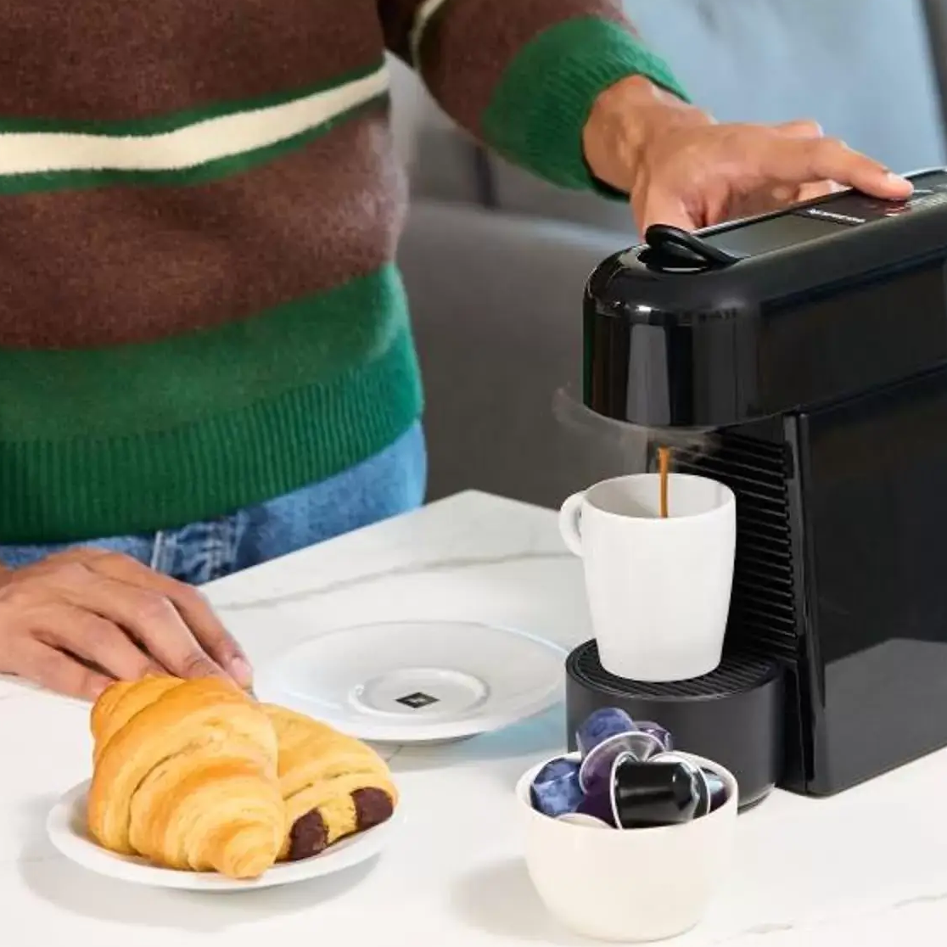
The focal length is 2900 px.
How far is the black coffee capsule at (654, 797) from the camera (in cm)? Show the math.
Endpoints: (610, 796), (710, 796)
Physical span ≈ 4.1 cm
Apparent span = 710 - 610 = 100 px
Depth = focal length · physical span / apparent span = 2900 · 4.1 / 100 = 118.9 cm
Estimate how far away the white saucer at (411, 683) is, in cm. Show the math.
Endpoints: (260, 691), (563, 671)
Physical span ≈ 15.3 cm
Apparent span = √((563 - 260)² + (691 - 671)²) = 304 px
Depth = focal length · physical span / apparent span = 2900 · 15.3 / 304 = 146.0 cm
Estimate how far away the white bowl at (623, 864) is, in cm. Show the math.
Endpoints: (523, 854), (732, 854)
Physical span ≈ 8.5 cm
Apparent span = 732 - 523 = 209 px
Depth = focal length · physical span / apparent span = 2900 · 8.5 / 209 = 117.9 cm
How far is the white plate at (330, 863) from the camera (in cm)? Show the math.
Endpoints: (45, 826), (372, 858)
Physical span ≈ 14.0 cm
Apparent span = √((372 - 45)² + (858 - 826)²) = 329 px
Depth = focal length · physical span / apparent span = 2900 · 14.0 / 329 = 123.4 cm
